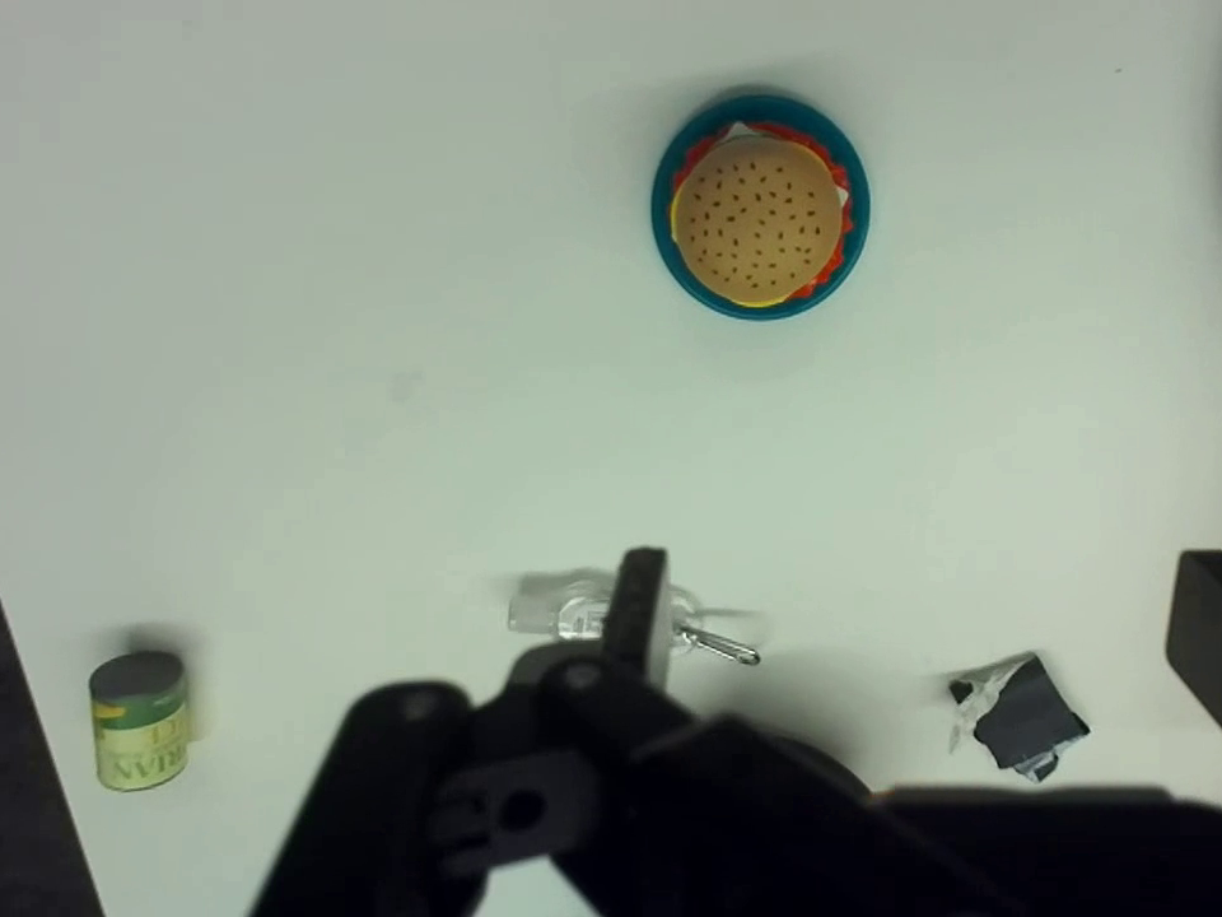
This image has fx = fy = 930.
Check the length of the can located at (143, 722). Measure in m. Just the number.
0.075
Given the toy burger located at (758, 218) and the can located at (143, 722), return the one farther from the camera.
can
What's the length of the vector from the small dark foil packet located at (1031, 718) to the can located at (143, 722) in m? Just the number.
0.480
